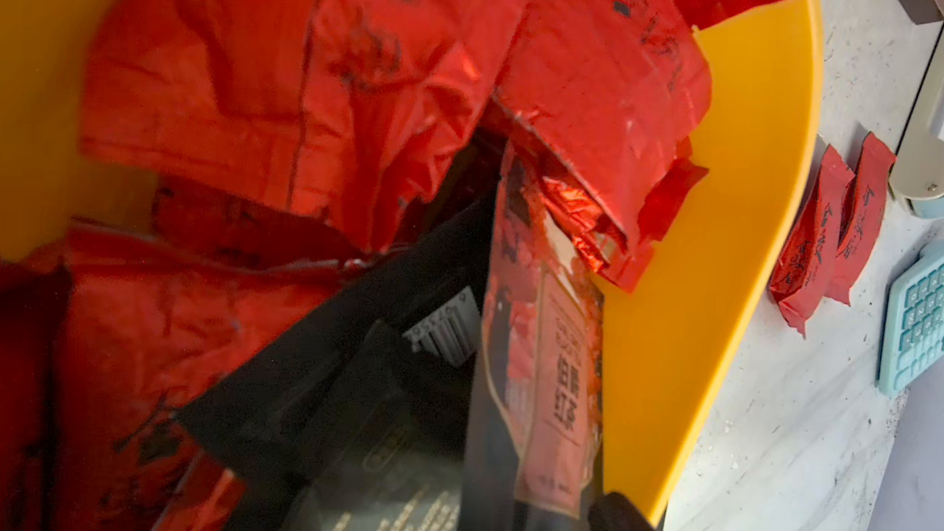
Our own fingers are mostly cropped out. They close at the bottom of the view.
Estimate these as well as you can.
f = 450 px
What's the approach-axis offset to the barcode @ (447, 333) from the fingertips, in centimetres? 1.2 cm.
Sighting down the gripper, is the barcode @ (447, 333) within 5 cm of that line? Yes.
